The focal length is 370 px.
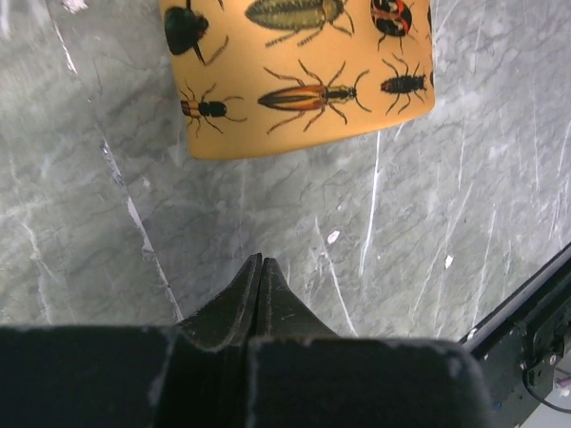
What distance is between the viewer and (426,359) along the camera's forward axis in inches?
1.28

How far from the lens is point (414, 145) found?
0.21 meters

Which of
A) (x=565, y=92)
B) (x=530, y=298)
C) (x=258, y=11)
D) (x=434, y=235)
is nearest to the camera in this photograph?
(x=258, y=11)

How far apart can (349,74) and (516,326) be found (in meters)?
0.32

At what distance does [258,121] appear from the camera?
0.10 metres

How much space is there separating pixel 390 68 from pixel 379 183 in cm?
9.8

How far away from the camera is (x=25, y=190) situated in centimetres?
11.8

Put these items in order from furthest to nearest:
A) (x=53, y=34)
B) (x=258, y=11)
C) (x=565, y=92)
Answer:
(x=565, y=92) > (x=53, y=34) > (x=258, y=11)

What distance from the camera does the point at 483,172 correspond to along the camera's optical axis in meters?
0.26

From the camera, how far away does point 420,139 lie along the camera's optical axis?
215 mm

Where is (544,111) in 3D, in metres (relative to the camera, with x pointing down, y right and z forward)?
(-0.078, 0.197, 0.285)

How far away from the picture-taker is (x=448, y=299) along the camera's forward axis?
0.860 ft

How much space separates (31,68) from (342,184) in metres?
0.14

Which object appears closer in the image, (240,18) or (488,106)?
(240,18)

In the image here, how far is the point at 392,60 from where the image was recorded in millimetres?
112

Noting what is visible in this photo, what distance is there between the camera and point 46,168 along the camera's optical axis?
0.12m

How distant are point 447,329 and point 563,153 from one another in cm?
18.4

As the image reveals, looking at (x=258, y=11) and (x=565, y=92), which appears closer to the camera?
(x=258, y=11)

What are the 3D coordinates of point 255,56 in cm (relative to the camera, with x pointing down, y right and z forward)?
(-4.0, -0.8, 9.5)

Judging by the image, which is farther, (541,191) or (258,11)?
(541,191)

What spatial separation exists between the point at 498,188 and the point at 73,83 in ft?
0.88

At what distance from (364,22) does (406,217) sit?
0.458 feet

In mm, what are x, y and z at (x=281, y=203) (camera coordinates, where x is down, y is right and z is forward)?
(-5, -2, 172)
